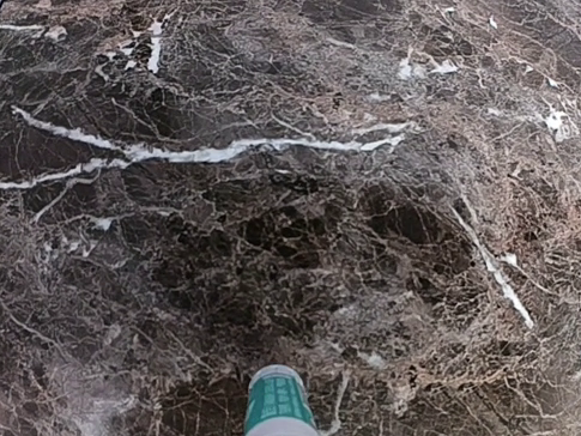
- 3D distance between the point at <560, 356> and the point at <332, 215> (metres): 0.16
- the point at <538, 127> → the point at <386, 207> length (metres): 0.13
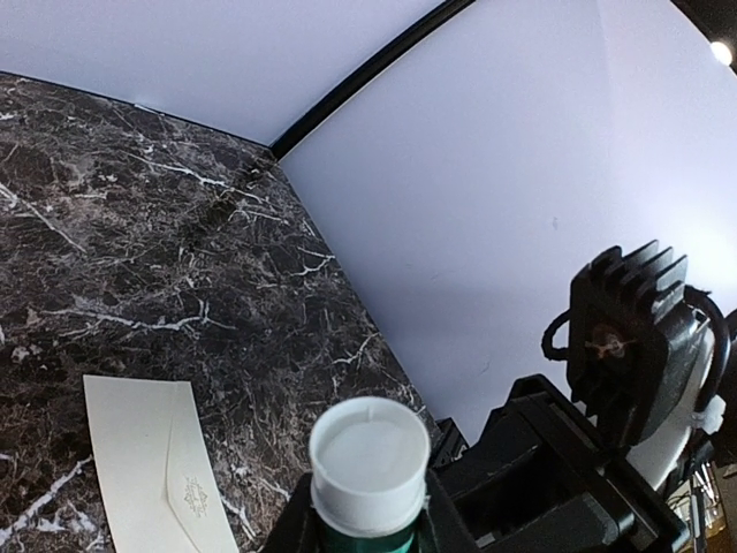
- 3D distance between the point at <230, 441> and the point at <379, 500> (metres): 0.34
- the point at <545, 100> → the point at <571, 482> length (metres): 0.75
